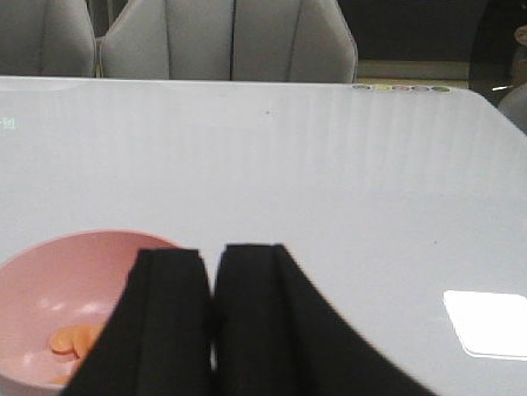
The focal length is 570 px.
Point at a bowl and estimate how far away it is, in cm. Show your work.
Pixel: (65, 281)
Endpoints: (10, 258), (92, 323)
Size in the image = √((92 − 10)² + (323 − 258)²) = 105 px
Actual size ≈ 7.2 cm
Depth = focal length × actual size ÷ size in the image = 570 × 7.2 ÷ 105 = 39.1 cm
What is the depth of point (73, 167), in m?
0.641
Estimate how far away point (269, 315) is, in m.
0.096
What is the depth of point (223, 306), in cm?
10.0
